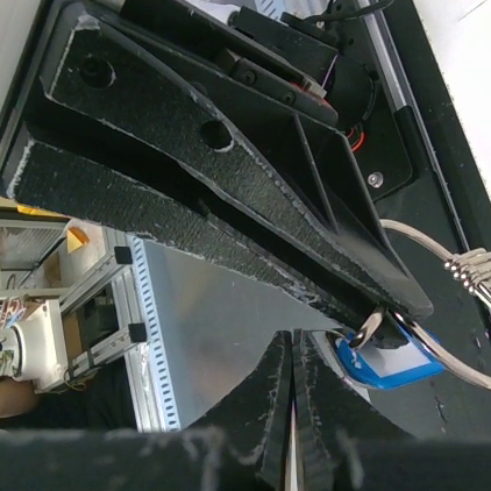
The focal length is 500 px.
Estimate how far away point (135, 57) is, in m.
0.12
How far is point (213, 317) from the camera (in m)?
0.63
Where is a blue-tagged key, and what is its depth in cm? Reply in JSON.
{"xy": [384, 369], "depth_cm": 16.1}
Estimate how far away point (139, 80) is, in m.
0.12
